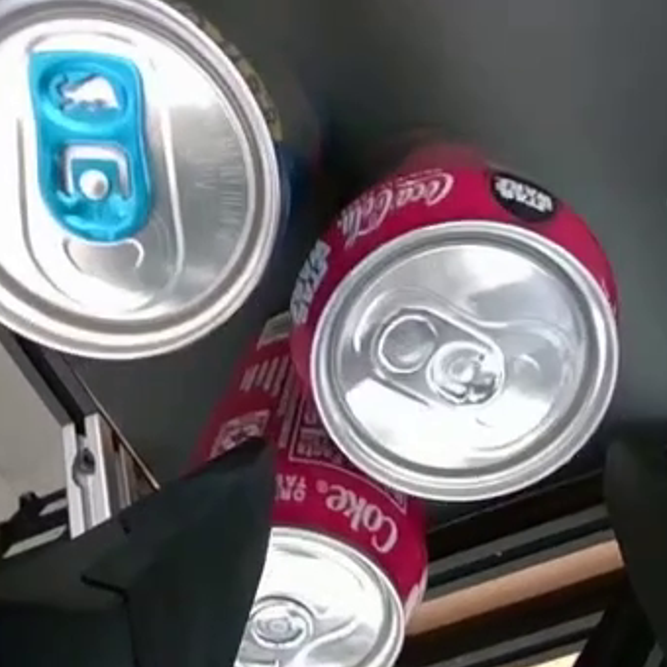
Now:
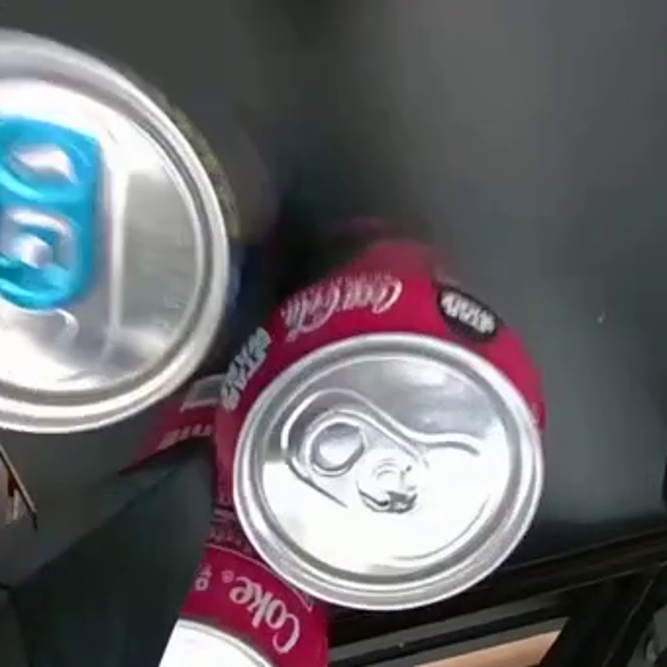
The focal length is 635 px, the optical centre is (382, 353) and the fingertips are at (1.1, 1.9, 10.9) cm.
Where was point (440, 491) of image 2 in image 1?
[516, 376]
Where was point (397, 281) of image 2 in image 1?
[447, 174]
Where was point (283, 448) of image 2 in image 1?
[357, 352]
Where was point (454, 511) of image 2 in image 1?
[532, 395]
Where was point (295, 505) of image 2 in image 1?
[377, 408]
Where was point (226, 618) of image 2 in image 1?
[325, 524]
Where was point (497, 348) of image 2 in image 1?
[558, 226]
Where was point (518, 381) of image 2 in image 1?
[584, 257]
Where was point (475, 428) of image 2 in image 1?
[544, 309]
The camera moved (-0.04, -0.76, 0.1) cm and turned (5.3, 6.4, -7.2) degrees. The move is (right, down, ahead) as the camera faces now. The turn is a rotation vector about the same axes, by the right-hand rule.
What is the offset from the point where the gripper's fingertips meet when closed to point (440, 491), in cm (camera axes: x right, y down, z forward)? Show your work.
Same point in image 1: (516, 376)
Lens distortion: small
Without the rotation = (516, 376) rotated by (-5.3, -6.4, 7.2) degrees = (437, 446)
Shift in y = 446 − 491 = -45 px
Pixels from centre = 446 − 353 = 93 px
Depth = (focal length × move down − pixels from centre × move ahead) ÷ shift = (635 × (-0.76) − 93 × 0.1) ÷ (-45) = (-482.6 − 9.3) ÷ (-45) = -491.9 ÷ (-45) = 10.9 cm
Right of the camera = (x − centre x) × depth ÷ focal length = (440 − 382) × 10.9 ÷ 635 = 1.0 cm
Down from the camera = (y − centre y) × depth ÷ focal length = (491 − 353) × 10.9 ÷ 635 = 2.4 cm
From the fingertips = (right, down, depth) − fingertips = (1.0, 2.4, 10.9) − (1.1, 1.9, 10.9) = (-0.1, 0.5, 0.0) cm
Would closing now pinch that exact spot? yes
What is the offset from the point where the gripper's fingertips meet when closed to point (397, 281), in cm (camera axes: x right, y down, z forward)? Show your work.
Same point in image 1: (447, 174)
Lens distortion: small
Without the rotation = (447, 174) rotated by (-5.3, -6.4, 7.2) degrees = (393, 242)
Shift in y = 242 − 281 = -39 px
Pixels from centre = 242 − 353 = -111 px
Depth = (focal length × move down − pixels from centre × move ahead) ÷ shift = (635 × (-0.76) − (-111) × 0.1) ÷ (-39) = (-482.6 − (-11.1)) ÷ (-39) = -471.5 ÷ (-39) = 12.1 cm
Right of the camera = (x − centre x) × depth ÷ focal length = (397 − 382) × 12.1 ÷ 635 = 0.3 cm
Down from the camera = (y − centre y) × depth ÷ focal length = (281 − 353) × 12.1 ÷ 635 = -1.4 cm
From the fingertips = (right, down, depth) − fingertips = (0.3, -1.4, 12.1) − (1.1, 1.9, 10.9) = (-0.8, -3.3, 1.2) cm
Would closing now pinch that exact spot? no
